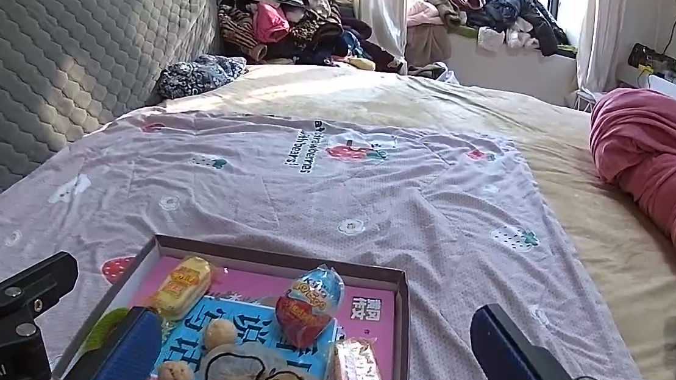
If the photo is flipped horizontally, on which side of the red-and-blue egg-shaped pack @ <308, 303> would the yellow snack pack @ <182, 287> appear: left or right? right
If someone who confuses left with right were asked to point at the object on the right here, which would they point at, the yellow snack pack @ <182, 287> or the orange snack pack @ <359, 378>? the yellow snack pack
